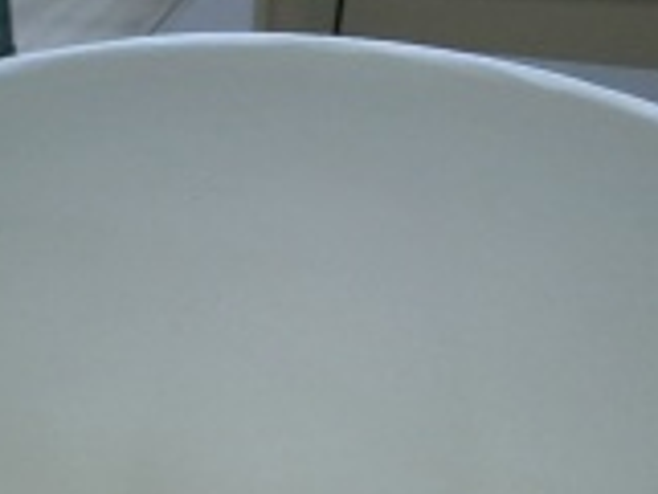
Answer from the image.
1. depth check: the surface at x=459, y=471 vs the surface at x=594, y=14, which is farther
That would be the surface at x=594, y=14.
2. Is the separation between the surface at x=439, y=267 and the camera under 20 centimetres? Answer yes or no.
yes
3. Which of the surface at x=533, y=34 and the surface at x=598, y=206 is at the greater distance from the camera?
Looks like the surface at x=533, y=34.
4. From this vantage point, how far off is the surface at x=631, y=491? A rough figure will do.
About 10 centimetres.
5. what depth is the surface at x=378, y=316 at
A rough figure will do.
Maybe 11 centimetres.
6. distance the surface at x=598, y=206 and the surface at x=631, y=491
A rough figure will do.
Best guess: 3 centimetres.
